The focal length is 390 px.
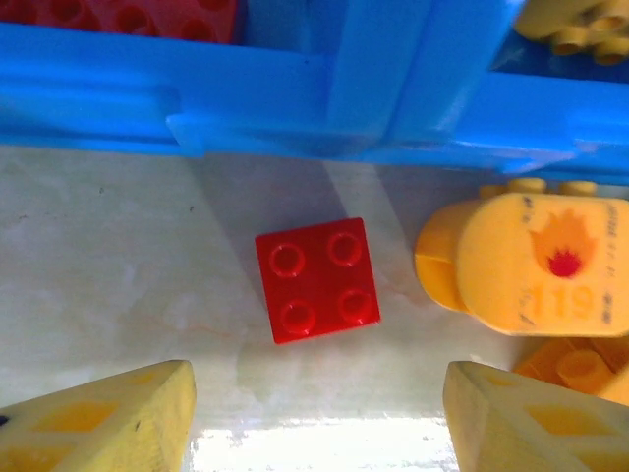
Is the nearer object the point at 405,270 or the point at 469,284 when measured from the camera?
the point at 469,284

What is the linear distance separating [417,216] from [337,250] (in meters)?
0.039

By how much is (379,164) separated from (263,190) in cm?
4.0

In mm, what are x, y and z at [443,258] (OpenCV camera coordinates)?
(37, 6, 110)

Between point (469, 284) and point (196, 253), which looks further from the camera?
point (196, 253)

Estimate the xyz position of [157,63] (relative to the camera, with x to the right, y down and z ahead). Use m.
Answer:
(-0.028, -0.031, 0.069)

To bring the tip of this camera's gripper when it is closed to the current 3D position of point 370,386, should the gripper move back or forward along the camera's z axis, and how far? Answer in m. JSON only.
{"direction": "forward", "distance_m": 0.036}

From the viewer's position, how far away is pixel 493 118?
0.076m

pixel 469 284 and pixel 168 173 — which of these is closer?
pixel 469 284

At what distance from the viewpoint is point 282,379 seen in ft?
0.420

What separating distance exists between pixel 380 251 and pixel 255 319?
48 mm

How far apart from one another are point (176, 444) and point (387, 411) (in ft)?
0.245

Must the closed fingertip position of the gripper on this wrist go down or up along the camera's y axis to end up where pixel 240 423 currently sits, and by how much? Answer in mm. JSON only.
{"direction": "down", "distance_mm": 32}

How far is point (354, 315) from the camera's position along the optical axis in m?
0.108

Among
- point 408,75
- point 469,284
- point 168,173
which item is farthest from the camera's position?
point 168,173

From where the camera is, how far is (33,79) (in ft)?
0.226

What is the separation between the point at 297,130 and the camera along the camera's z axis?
0.075m

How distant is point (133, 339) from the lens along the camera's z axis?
0.123m

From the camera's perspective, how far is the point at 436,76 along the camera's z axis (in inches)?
2.54

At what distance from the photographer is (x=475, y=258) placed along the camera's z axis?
0.334 feet

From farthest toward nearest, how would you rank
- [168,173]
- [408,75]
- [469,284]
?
[168,173], [469,284], [408,75]

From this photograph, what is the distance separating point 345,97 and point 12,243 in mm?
115

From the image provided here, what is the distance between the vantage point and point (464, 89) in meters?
0.067

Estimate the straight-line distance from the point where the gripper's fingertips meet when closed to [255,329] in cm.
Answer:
3.8

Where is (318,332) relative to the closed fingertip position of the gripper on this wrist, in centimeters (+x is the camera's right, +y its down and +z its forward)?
(0.0, -0.3, 1.3)

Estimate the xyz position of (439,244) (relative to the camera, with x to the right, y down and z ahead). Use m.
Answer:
(0.037, 0.003, 0.114)

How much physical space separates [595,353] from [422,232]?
6.5cm
